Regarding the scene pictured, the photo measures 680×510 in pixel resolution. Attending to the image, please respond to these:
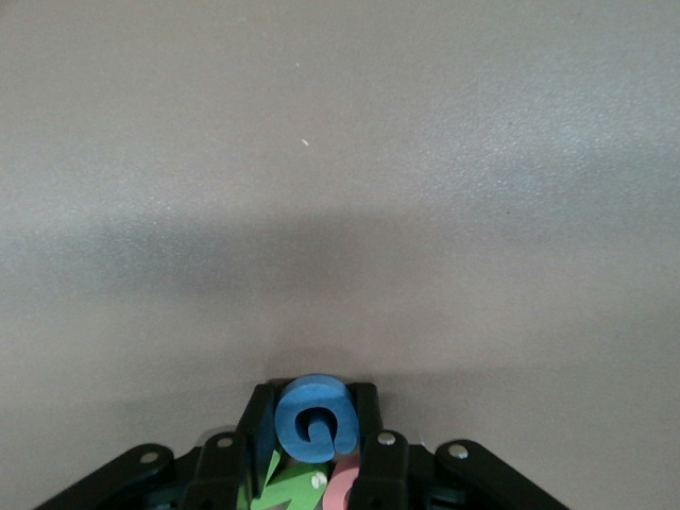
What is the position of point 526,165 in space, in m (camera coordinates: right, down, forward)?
(0.064, -0.032, 0.143)

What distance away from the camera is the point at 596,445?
0.152m

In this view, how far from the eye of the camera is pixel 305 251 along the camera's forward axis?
15.2 centimetres

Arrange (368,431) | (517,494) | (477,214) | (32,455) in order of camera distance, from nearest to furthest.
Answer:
(517,494) < (368,431) < (477,214) < (32,455)

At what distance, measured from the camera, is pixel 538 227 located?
14.5cm

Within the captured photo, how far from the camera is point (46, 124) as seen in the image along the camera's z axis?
0.154 m

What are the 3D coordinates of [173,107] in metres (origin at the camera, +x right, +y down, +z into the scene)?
(-0.062, -0.054, 0.149)

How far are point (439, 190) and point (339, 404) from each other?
84 millimetres

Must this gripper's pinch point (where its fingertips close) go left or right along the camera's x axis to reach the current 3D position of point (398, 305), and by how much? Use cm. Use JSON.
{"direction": "right", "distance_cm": 3.2}

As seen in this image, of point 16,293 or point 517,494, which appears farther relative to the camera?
point 16,293

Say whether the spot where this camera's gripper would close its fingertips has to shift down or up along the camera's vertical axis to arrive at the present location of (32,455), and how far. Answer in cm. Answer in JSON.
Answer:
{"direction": "down", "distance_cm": 2.3}

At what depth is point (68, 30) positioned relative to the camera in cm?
14.9

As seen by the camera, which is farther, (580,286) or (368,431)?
(580,286)

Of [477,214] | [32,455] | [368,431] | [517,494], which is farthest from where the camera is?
[32,455]

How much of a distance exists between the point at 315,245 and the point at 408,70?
7.0 cm

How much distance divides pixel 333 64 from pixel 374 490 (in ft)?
0.429

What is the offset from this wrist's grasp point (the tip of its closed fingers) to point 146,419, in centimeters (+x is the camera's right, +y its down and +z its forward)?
(-6.9, 0.6, 0.1)

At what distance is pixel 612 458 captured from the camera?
0.500 ft

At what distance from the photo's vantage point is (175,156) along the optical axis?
0.497ft

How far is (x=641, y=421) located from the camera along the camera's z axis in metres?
0.150

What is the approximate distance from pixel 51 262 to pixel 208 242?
0.065 m

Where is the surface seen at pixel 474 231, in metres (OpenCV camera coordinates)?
(0.047, -0.009, 0.147)

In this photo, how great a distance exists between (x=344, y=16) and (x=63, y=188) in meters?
0.123

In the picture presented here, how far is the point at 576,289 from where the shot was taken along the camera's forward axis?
5.76 inches

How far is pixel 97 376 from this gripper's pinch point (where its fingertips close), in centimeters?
8.9

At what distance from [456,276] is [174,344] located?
11.1cm
